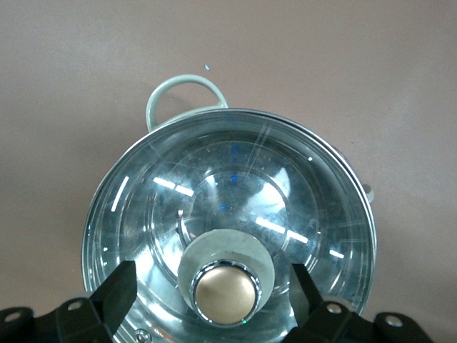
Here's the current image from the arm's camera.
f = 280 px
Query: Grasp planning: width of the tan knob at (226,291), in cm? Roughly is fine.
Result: About 4 centimetres
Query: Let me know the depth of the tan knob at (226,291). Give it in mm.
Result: About 173 millimetres
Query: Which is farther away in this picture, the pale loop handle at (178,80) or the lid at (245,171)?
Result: The lid
